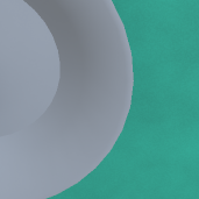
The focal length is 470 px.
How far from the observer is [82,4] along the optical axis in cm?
18.5

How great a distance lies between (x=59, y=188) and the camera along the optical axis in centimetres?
22.7

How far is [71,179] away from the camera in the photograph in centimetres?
22.5

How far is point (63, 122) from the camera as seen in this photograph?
222 mm
